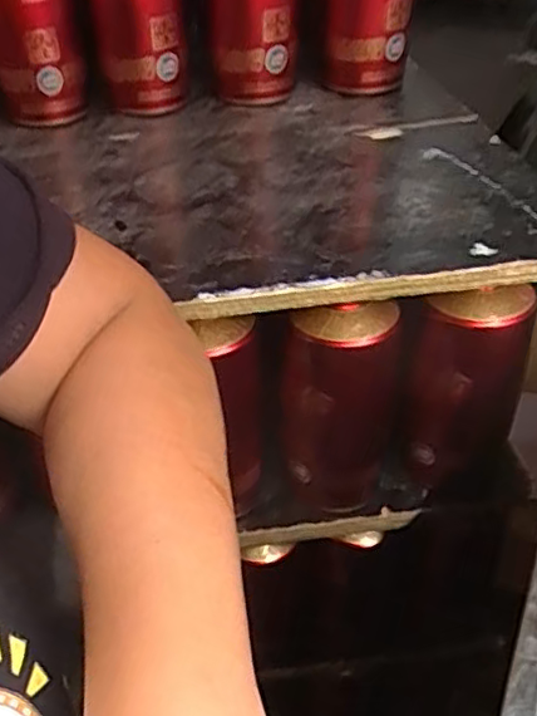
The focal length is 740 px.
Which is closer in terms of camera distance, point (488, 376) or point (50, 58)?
point (488, 376)

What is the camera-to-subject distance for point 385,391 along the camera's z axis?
505 mm

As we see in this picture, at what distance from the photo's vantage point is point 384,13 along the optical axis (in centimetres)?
68.7

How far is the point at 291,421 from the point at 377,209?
0.16 metres

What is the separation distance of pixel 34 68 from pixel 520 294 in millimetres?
448

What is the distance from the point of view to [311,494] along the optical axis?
572mm

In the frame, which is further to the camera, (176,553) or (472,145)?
(472,145)

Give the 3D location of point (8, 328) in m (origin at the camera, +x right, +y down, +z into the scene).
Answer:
(-0.096, -0.011, 0.268)

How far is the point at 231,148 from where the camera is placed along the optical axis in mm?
628

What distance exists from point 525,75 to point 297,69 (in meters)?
1.96

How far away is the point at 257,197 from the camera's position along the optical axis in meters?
0.53

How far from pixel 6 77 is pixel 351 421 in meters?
0.43

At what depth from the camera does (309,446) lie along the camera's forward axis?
21.50 inches

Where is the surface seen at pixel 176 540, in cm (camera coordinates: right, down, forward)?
(-3.1, 6.1, 24.0)

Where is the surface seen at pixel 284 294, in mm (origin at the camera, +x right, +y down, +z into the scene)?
(9, -36, 427)

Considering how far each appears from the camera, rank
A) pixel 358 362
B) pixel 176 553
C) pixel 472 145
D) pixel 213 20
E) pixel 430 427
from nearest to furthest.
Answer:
pixel 176 553, pixel 358 362, pixel 430 427, pixel 472 145, pixel 213 20

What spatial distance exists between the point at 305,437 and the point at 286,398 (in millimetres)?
34

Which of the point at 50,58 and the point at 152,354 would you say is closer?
the point at 152,354

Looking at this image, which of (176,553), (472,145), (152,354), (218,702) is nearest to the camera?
(218,702)

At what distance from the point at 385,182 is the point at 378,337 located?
0.404 ft

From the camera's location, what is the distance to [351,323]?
49.0 centimetres

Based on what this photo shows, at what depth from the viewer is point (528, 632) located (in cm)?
33.8

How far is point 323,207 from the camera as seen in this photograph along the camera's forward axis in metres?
0.52
